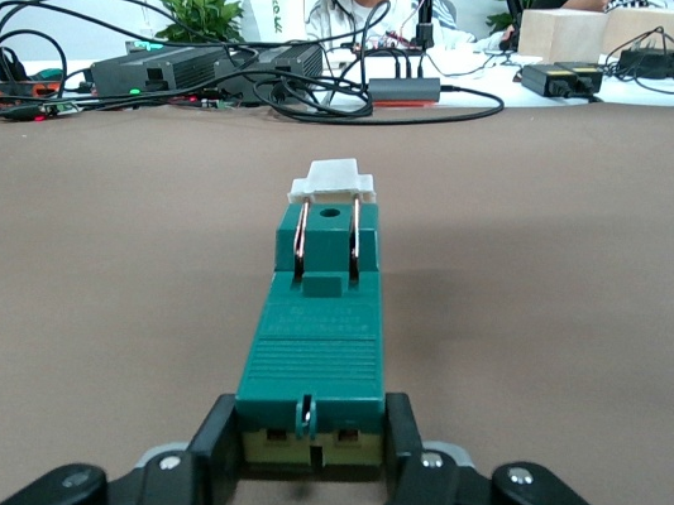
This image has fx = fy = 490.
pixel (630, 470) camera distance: 0.144 m
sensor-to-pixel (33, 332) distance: 0.223 m
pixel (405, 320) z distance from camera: 0.218 m
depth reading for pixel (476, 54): 1.015 m
